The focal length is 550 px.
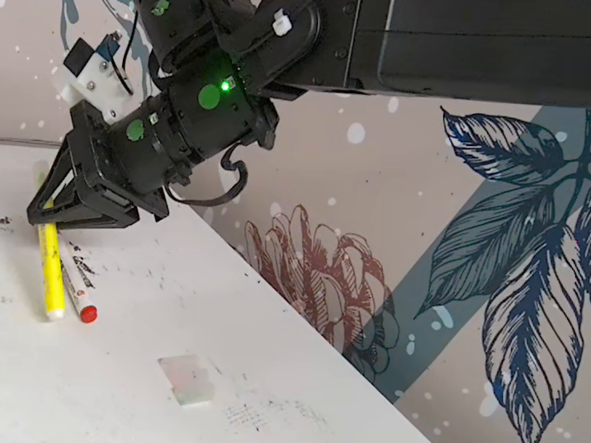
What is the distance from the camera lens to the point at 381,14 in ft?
1.143

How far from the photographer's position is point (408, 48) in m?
0.347

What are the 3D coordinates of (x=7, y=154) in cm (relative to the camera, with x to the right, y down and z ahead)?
(-33.6, -7.8, 61.2)

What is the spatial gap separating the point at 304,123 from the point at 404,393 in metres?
0.351

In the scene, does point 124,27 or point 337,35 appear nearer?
point 337,35

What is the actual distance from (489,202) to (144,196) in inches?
16.45

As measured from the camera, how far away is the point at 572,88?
0.326 meters

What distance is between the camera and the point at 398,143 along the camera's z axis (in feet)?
2.439

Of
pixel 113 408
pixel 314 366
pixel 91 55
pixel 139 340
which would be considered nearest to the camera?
pixel 113 408

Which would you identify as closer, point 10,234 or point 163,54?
point 163,54

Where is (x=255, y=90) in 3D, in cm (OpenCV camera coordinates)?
(-2.9, -7.6, 37.5)

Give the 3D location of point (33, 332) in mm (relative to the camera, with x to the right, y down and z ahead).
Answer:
(-209, 81, 409)

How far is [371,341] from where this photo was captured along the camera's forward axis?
76.8 cm

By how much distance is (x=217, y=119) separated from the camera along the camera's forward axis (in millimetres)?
395

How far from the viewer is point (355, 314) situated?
0.775 meters

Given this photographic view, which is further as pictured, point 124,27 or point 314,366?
point 124,27

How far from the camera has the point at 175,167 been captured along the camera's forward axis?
1.347ft

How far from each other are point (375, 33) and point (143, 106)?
163mm

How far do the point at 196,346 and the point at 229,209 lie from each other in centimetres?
34.8

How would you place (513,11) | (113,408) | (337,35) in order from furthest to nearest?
(113,408)
(337,35)
(513,11)

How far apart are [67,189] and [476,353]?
50.3 centimetres

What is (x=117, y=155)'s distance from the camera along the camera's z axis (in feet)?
1.331

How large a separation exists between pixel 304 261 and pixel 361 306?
0.317 ft
